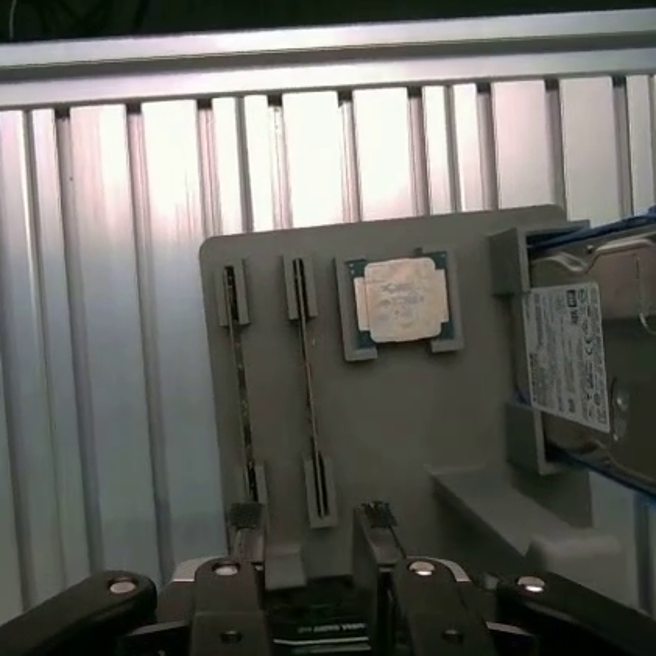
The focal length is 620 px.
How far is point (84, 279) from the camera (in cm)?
34.3
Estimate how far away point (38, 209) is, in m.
0.343
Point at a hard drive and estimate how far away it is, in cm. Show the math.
Location: (644, 399)
Edge pixels: (626, 224), (650, 493)
Size in the image = √((650 − 626)² + (493 − 224)²) = 270 px
Real size ≈ 10.1 cm
Distance = focal length × real size / size in the image = 620 × 10.1 / 270 = 23.2 cm
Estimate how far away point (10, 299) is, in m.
0.342
